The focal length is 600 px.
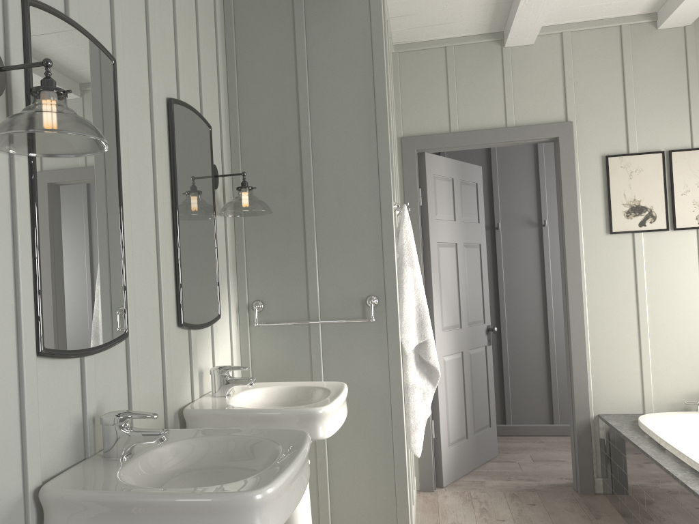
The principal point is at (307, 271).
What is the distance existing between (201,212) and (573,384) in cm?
246

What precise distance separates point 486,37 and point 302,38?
1422mm

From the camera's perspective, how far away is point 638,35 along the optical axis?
3516 millimetres

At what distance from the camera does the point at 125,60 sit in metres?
1.90

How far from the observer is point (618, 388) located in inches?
139

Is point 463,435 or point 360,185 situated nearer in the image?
point 360,185

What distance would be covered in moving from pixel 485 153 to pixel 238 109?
2.71m

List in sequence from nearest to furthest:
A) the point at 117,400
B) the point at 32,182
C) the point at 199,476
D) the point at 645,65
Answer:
the point at 32,182 < the point at 199,476 < the point at 117,400 < the point at 645,65

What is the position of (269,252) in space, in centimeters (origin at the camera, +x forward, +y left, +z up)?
(288, 18, 9)

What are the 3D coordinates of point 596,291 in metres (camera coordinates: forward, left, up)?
(3.55, -1.70, -0.12)

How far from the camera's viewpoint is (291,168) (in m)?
2.86

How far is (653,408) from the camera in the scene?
3.48 metres

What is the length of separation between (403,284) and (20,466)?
1.88 m

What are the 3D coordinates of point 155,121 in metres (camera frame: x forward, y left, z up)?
(2.06, 0.52, 0.51)

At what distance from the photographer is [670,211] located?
3.48m

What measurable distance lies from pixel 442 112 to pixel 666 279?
1626 millimetres

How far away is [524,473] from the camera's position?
3958 millimetres

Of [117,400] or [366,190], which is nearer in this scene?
[117,400]

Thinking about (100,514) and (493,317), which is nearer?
(100,514)

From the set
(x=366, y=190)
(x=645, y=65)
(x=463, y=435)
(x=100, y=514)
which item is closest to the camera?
(x=100, y=514)

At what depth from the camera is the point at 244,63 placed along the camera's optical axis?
291 cm

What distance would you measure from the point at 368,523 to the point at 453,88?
255cm

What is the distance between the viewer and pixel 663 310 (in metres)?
3.48
